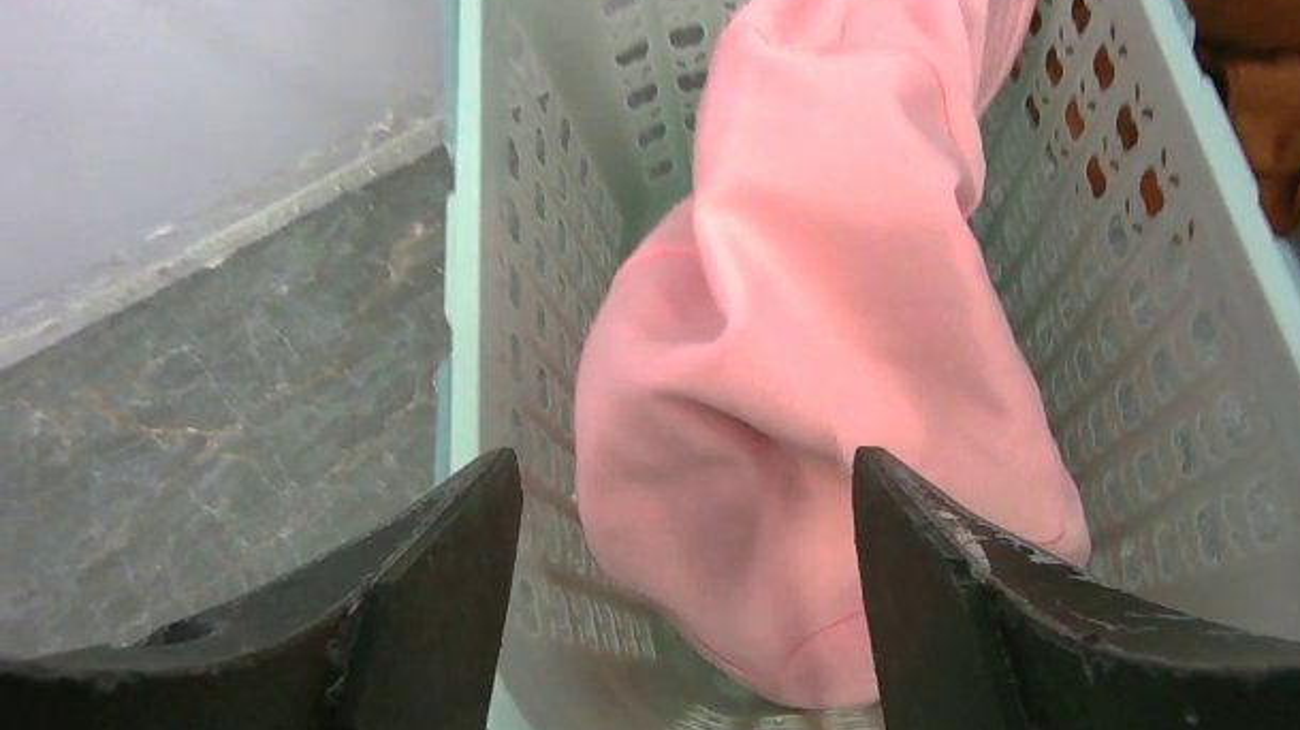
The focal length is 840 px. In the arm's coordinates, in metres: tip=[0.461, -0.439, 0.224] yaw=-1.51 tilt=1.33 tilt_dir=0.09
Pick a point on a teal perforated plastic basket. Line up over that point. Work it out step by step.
Teal perforated plastic basket: at (1202, 391)
Where the gripper would land: (699, 508)
Error right in the picture ~ 0.124 m
Error up in the picture ~ 0.035 m
Picture right, in the arm's axes = (cos(yaw), sin(yaw)) = (cos(-1.51), sin(-1.51)) = (0.061, -0.998)
Picture up, in the arm's axes = (-sin(yaw), cos(yaw)) = (0.998, 0.061)
Move = error right * picture right + error up * picture up = 0.124 * (0.061, -0.998) + 0.035 * (0.998, 0.061) = (0.042, -0.122) m
New position = tip + move = (0.461, -0.439) + (0.042, -0.122) = (0.503, -0.561) m
Length of the move = sqrt(0.042**2 + (-0.122)**2) = 0.129 m
Already lined up (within 0.02 m)? 0.129 >= 0.02, so no
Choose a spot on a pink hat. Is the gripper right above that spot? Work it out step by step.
Pink hat: at (807, 316)
Where the gripper would land: (699, 508)
Error right in the picture ~ 0.024 m
Error up in the picture ~ 0.029 m
Picture right, in the arm's axes = (cos(yaw), sin(yaw)) = (cos(-1.51), sin(-1.51)) = (0.061, -0.998)
Picture up, in the arm's axes = (-sin(yaw), cos(yaw)) = (0.998, 0.061)
Move = error right * picture right + error up * picture up = 0.024 * (0.061, -0.998) + 0.029 * (0.998, 0.061) = (0.030, -0.022) m
New position = tip + move = (0.461, -0.439) + (0.030, -0.022) = (0.491, -0.461) m
Length of the move = sqrt(0.030**2 + (-0.022)**2) = 0.037 m
Lined up (within 0.02 m)? 0.037 >= 0.02, so no
